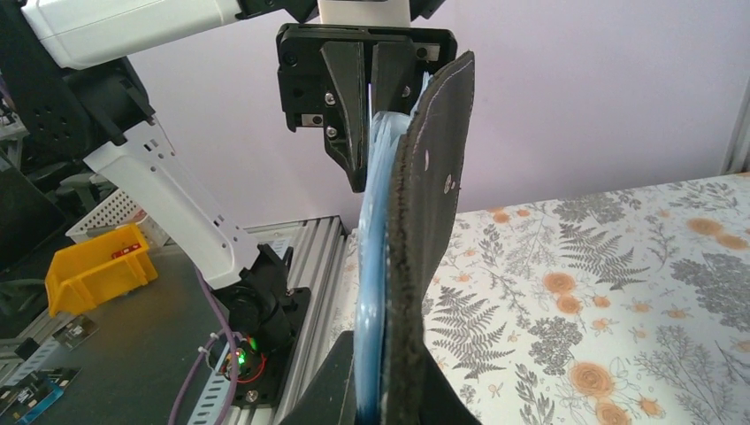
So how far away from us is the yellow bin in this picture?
68.1 cm
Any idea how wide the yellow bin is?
19.0 cm
